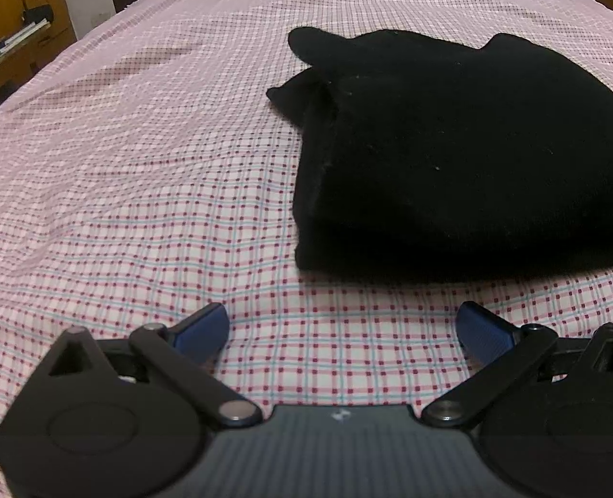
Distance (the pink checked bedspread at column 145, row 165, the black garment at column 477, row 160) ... 9 inches
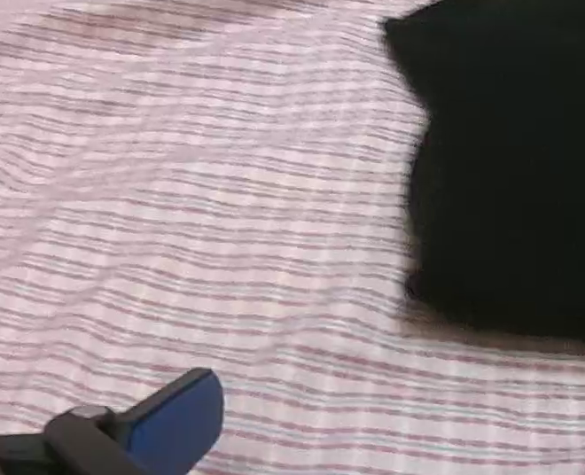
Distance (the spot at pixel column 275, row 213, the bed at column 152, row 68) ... 5 inches
